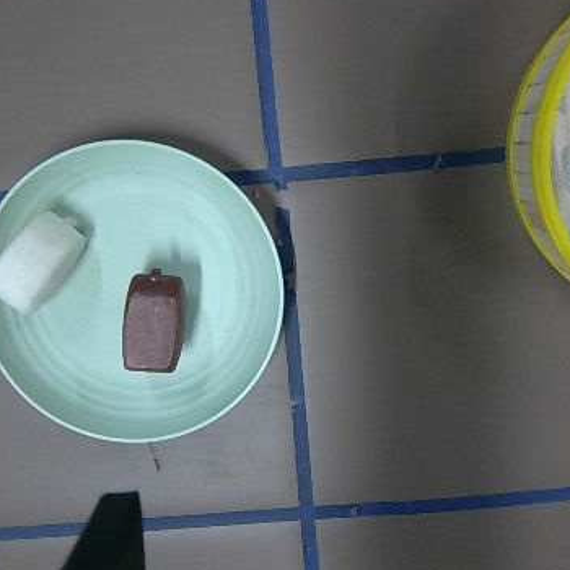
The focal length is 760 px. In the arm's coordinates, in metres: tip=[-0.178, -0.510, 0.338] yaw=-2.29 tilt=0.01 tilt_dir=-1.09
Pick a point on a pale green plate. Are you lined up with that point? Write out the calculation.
Pale green plate: at (152, 206)
Going straight down, the gripper lands at: (323, 273)
Error right in the image ≈ -0.112 m
Error up in the image ≈ 0.048 m
Image right, in the arm's axes = (cos(yaw), sin(yaw)) = (cos(-2.29), sin(-2.29)) = (-0.659, -0.752)
Image up, in the arm's axes = (-sin(yaw), cos(yaw)) = (0.752, -0.659)
Move = error right × image right + error up × image up = -0.112 × (-0.659, -0.752) + 0.048 × (0.752, -0.659) = (0.110, 0.053) m
Goal = tip + move = (-0.178, -0.510) + (0.110, 0.053) = (-0.068, -0.457) m
Length of the move = √(0.110² + 0.053²) = 0.122 m
Lined up (within 0.02 m)? 0.122 ≥ 0.02, so no
